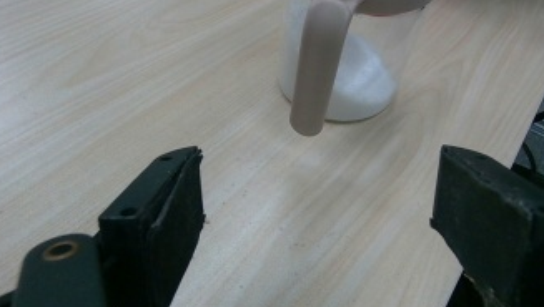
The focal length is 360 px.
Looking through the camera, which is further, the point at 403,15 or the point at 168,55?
the point at 168,55

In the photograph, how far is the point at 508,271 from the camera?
0.071m

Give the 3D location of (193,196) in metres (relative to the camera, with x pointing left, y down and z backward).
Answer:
(0.020, 0.011, -0.094)

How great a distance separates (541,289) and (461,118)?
183mm

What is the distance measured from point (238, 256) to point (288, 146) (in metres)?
0.069

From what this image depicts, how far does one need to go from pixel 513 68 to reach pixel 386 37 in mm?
155

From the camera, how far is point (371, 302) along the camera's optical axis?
0.155 m

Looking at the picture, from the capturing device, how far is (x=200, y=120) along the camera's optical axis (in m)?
0.215

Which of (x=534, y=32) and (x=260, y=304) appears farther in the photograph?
(x=534, y=32)

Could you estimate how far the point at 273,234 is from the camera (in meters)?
0.173

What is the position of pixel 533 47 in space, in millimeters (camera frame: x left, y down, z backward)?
(-216, -88, -283)

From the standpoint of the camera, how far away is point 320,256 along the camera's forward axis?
0.551 ft

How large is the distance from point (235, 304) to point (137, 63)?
168 mm

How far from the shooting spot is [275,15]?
287 millimetres

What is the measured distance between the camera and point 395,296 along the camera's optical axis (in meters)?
0.158

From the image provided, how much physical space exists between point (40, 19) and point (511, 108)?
1.112 ft

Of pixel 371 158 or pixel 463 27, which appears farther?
pixel 463 27

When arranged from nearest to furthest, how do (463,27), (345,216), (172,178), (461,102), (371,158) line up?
(172,178)
(345,216)
(371,158)
(461,102)
(463,27)

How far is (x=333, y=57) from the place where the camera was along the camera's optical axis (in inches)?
5.87

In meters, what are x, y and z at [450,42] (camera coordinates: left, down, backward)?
(-0.144, -0.090, -0.280)

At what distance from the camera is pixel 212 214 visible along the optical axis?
0.585 feet

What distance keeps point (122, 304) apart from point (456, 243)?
0.078m

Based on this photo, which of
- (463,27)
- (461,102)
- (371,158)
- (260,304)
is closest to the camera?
(260,304)
